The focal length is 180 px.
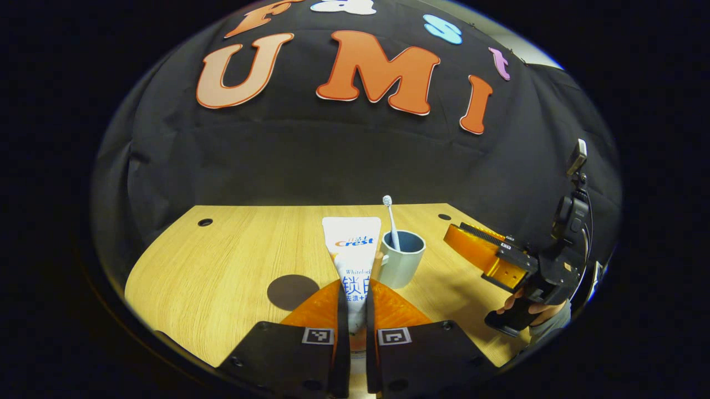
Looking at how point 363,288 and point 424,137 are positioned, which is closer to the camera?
point 363,288

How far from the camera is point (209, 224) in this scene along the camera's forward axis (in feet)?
1.446

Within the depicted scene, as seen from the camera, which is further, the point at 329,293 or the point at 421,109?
the point at 421,109

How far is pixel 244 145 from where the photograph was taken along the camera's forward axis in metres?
0.461

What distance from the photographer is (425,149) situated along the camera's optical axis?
2.022 ft

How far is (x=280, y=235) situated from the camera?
471 mm

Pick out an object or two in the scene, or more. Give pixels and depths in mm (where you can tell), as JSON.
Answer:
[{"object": "light blue cup", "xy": [403, 263]}, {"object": "white toothbrush", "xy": [390, 215]}, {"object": "wooden desktop", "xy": [222, 249], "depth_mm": 354}, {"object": "dark round coaster", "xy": [292, 292], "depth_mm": 292}, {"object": "white toothpaste tube", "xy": [352, 249], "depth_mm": 115}]

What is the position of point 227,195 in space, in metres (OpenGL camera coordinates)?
(-0.477, 0.034, -0.541)

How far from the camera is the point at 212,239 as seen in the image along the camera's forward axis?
380 millimetres

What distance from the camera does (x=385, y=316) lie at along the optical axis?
76 mm

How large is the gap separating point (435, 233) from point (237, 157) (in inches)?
28.86

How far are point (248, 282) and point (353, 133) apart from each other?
0.549 m

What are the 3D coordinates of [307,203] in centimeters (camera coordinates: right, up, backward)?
(-17.8, -0.1, -64.9)

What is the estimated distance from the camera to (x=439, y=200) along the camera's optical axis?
2.621 ft

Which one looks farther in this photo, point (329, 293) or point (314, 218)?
point (314, 218)

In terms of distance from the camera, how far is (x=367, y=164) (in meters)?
0.607

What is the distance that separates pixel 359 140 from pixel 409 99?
0.804ft

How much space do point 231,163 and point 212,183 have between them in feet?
0.415
